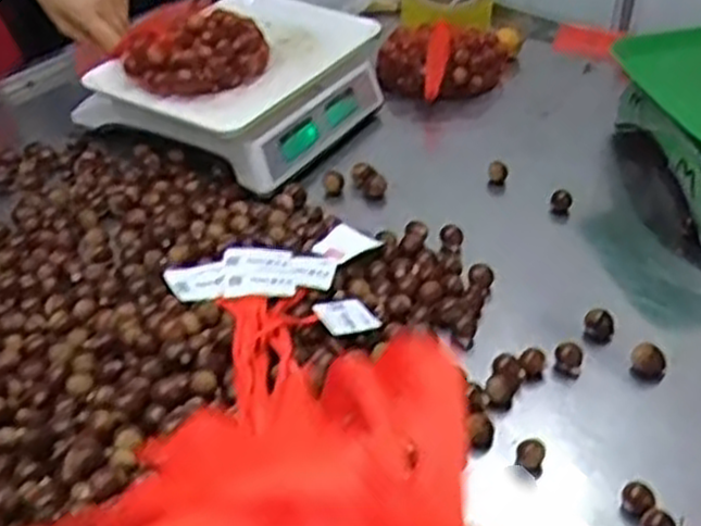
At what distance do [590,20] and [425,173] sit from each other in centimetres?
37.6

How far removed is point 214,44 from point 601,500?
0.555m

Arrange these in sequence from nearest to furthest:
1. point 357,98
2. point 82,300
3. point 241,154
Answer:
point 82,300
point 241,154
point 357,98

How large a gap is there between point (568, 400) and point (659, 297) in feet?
0.580

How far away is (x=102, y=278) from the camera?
2.497 feet

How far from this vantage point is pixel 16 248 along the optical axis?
31.26 inches

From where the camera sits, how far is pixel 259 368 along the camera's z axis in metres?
0.660

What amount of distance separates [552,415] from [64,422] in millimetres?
365

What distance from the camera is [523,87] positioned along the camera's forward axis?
1.028 metres

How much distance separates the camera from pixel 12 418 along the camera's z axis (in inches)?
25.06

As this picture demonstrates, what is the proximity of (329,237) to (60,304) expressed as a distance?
0.782 ft

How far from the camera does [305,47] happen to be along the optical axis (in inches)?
36.85

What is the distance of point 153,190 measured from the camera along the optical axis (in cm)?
85.1

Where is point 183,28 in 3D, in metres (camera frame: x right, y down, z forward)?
(-0.164, -0.230, 0.863)

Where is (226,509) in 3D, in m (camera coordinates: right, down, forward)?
(-0.038, 0.075, 0.263)

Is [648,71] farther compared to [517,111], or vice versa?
[517,111]

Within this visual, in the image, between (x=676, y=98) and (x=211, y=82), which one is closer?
(x=676, y=98)

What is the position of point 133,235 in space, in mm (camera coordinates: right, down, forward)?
(-200, -25, 807)

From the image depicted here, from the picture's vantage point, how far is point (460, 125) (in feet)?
3.176

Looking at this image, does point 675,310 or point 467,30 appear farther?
point 467,30

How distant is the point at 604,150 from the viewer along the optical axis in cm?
96.1

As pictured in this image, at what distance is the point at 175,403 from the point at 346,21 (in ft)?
1.660

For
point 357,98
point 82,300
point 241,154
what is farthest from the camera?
point 357,98
